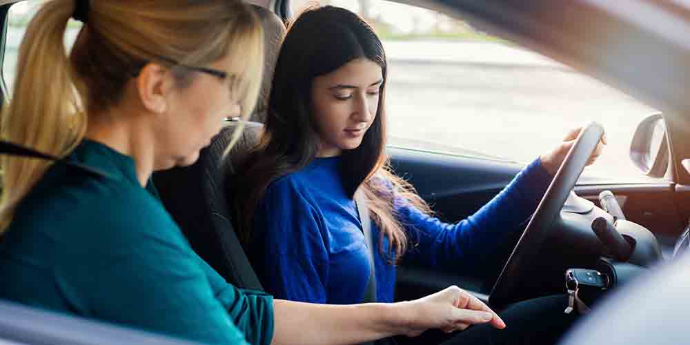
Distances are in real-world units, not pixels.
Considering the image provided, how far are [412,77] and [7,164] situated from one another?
7021mm

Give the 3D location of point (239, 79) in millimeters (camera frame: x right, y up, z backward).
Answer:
(-152, 134, -1156)

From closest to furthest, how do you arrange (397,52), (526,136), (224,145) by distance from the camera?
(224,145)
(526,136)
(397,52)

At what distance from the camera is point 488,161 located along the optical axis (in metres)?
2.65

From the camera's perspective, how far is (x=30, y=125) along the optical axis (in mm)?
1128

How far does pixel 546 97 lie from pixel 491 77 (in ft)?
3.92

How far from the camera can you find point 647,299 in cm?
87

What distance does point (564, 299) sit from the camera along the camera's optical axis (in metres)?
1.91

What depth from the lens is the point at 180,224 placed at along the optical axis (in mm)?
1729

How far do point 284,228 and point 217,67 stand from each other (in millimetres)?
626

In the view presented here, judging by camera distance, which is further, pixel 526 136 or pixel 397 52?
pixel 397 52

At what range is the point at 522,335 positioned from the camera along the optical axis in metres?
1.83

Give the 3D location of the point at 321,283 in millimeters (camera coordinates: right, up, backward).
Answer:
(-51, -236, -1703)

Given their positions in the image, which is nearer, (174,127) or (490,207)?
(174,127)

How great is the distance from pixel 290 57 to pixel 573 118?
4641 millimetres

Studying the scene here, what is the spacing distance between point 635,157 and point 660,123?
0.62m

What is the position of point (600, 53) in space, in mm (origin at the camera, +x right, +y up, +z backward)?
(287, 133, -897)

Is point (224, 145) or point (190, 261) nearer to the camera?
point (190, 261)

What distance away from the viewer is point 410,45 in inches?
330

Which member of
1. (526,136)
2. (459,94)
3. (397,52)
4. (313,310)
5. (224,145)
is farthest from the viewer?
(397,52)

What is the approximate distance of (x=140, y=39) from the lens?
1089mm

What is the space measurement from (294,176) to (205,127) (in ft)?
2.03

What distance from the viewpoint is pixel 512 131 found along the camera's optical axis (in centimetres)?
554
